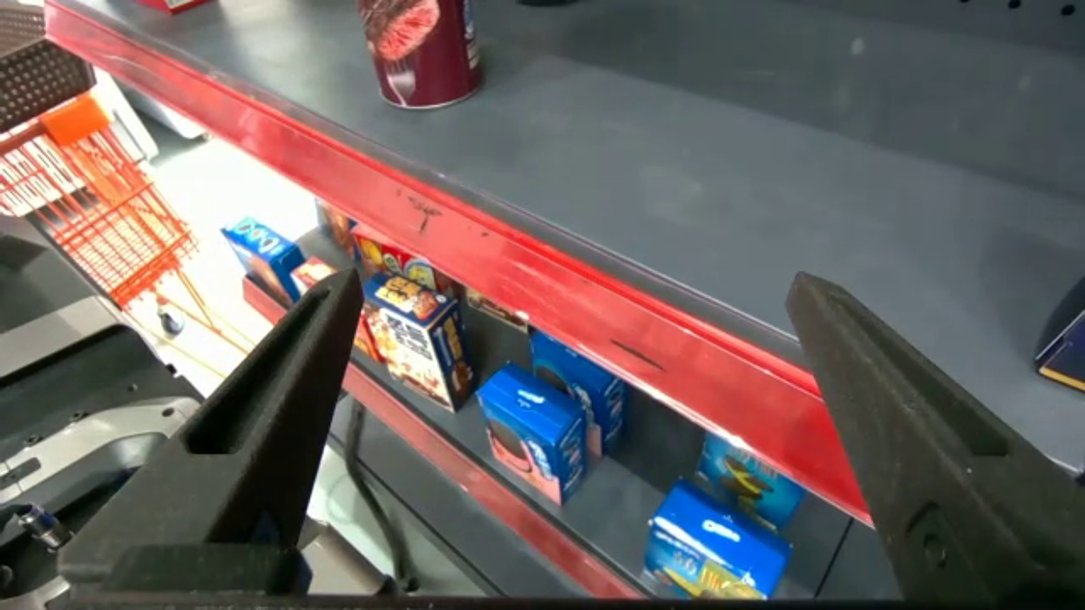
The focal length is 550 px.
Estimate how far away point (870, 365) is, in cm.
9.2
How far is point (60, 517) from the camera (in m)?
0.350
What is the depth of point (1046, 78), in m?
0.307
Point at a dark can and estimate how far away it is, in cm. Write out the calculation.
Pixel: (419, 31)
Opposite edges: (372, 54), (478, 54)
Size in pixels = 478 - 372 = 106 px
Actual size ~ 6.5 cm
Depth = focal length * actual size / size in pixels = 550 * 6.5 / 106 = 33.7 cm
